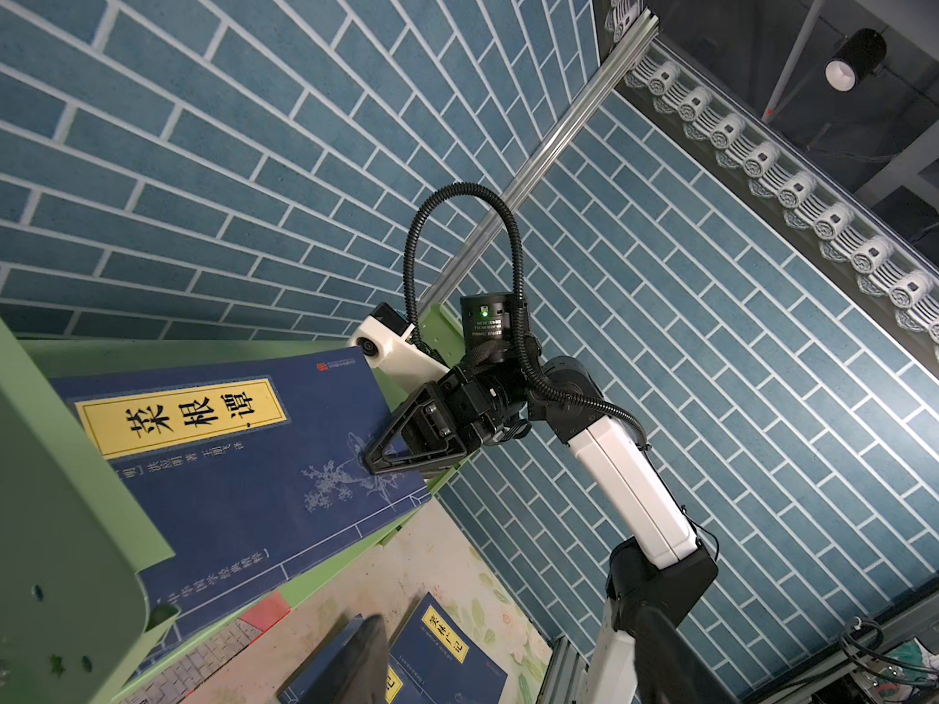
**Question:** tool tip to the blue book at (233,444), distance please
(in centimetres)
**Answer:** 22.0cm

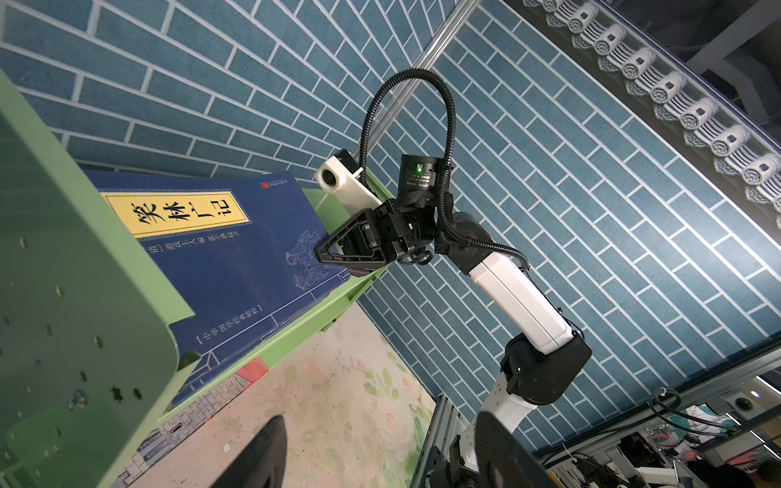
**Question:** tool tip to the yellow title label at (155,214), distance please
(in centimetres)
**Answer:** 19.2cm

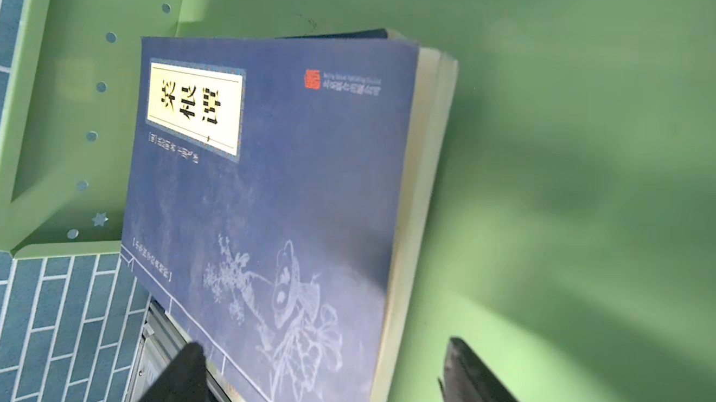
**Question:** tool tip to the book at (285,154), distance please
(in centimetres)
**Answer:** 6.1cm

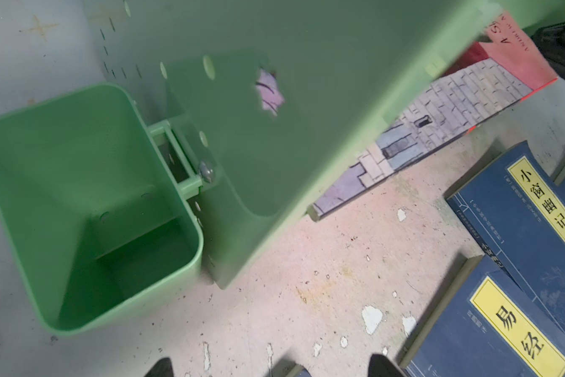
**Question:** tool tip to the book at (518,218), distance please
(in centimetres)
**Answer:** 33.7cm

